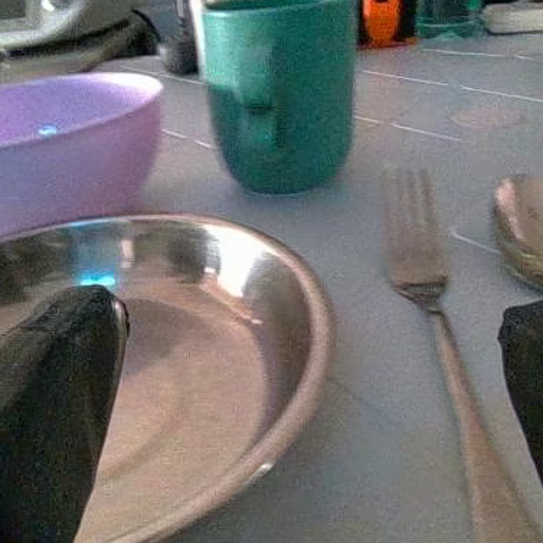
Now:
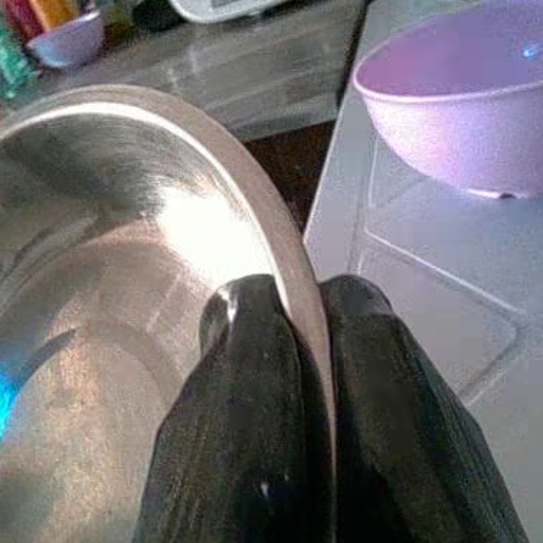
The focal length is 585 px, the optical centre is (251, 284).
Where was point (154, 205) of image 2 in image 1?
out of view
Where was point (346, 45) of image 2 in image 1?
hidden
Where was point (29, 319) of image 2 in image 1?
out of view
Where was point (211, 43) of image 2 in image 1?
out of view
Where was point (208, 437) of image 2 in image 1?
on the gripper
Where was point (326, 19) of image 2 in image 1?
[52, 69]
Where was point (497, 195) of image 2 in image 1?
hidden
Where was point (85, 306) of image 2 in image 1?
out of view
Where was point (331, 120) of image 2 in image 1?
out of view
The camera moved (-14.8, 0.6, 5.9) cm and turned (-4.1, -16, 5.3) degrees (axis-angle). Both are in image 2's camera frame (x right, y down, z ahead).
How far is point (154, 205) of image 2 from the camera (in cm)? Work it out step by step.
Match in image 1: out of view, so can't triangulate
Depth by eye ≈ 14.1 cm
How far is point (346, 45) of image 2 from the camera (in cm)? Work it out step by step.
Match in image 1: hidden, so can't triangulate
Depth by eye ≈ 54.9 cm
